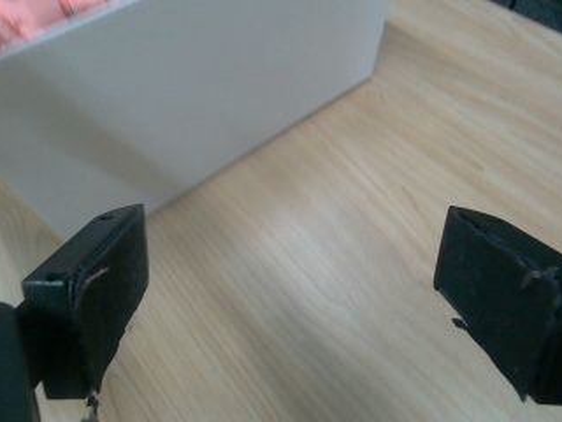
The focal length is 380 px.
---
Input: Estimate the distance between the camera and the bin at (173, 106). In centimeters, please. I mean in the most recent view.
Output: 21.2 cm
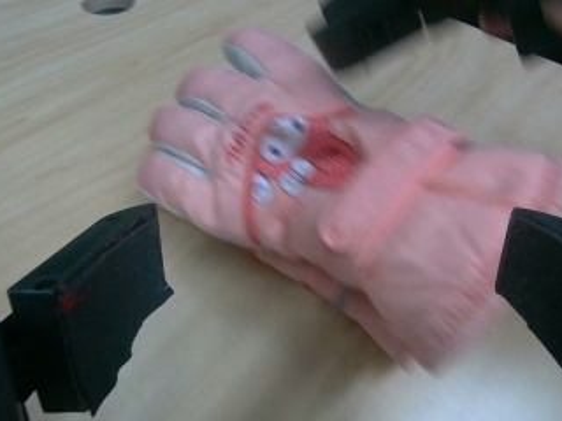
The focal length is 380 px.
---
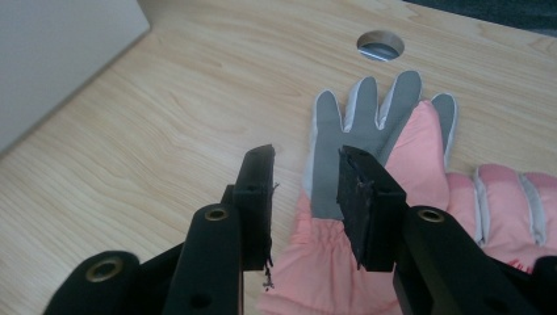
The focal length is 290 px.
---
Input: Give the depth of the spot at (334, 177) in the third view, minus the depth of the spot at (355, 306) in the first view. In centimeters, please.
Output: -3.4 cm
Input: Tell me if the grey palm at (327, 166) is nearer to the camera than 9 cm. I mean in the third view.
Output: no
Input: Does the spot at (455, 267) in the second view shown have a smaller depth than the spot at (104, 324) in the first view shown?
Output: no
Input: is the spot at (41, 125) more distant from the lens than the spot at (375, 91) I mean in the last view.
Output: yes
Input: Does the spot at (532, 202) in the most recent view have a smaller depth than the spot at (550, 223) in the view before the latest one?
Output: no
